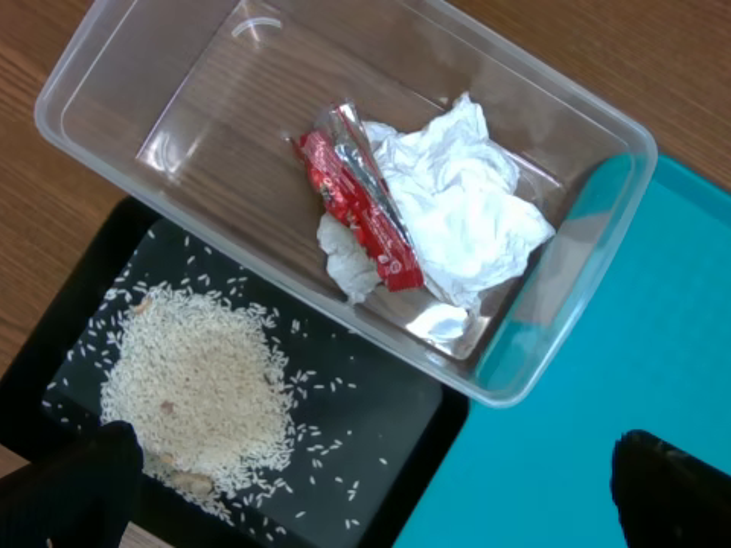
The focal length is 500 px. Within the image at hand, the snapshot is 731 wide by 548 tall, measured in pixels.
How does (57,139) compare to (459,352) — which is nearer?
(57,139)

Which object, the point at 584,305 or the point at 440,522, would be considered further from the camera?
the point at 440,522

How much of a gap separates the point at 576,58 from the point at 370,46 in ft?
0.546

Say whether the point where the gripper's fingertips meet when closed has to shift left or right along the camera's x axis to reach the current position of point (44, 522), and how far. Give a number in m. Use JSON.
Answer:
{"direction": "left", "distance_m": 0.047}

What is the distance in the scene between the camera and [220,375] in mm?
358

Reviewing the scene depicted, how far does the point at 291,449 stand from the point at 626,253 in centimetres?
29.3

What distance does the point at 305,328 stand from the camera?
0.363 m

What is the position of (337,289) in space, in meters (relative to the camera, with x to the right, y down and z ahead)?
(-0.020, 0.012, 0.365)

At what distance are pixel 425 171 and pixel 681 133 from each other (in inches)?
8.75

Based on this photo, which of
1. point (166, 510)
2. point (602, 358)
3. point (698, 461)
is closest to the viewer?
point (698, 461)

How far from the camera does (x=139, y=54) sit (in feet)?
1.035

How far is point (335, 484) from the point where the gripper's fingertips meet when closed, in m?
0.288

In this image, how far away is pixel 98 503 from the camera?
0.083 m

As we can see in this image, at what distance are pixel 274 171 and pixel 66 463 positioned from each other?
317 mm

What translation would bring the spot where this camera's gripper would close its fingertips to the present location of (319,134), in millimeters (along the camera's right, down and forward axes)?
(-32, -125, 229)

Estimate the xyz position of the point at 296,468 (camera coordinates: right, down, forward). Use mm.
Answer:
(-50, 140, 356)

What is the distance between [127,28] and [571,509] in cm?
44.0

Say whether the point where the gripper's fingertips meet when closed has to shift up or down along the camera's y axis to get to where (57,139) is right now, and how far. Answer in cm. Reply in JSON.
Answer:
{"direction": "up", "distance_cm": 10.7}

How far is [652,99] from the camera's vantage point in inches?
15.30

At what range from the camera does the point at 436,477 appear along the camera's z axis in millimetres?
359

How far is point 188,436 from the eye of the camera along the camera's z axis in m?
0.354

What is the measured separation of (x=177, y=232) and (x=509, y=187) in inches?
9.52

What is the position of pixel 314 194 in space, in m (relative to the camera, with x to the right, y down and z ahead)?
(-0.038, -0.060, 0.372)

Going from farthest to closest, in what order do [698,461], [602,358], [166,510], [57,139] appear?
1. [602,358]
2. [166,510]
3. [57,139]
4. [698,461]

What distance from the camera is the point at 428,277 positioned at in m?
0.349

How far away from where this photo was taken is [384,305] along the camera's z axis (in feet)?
1.183
